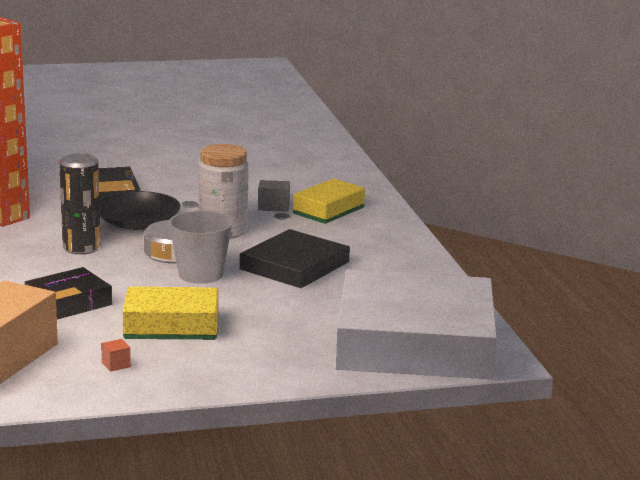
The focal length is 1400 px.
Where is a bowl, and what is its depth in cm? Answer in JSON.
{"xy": [137, 209], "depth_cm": 211.0}
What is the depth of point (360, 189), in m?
2.146
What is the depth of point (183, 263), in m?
1.867
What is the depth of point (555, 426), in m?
3.193
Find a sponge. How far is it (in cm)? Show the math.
Pixel: (171, 313)
Opposite edges: (123, 312), (217, 313)
Span in the image = √((217 − 123)² + (313 − 312)²) = 94 px
Physical span ≈ 11.4 cm
Depth = focal length × physical span / span in the image = 1400 × 11.4 / 94 = 169.8 cm
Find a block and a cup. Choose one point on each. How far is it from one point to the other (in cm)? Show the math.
Block: at (116, 355), depth ≈ 162.9 cm
Cup: at (200, 244), depth ≈ 184.4 cm
Gap across the image ≈ 15.1 cm
Depth gap = 184.4 − 162.9 = 21.5 cm
Straight-line distance = √(gap across the image² + depth gap²) = √(15.1² + 21.5²) = 26.3 cm
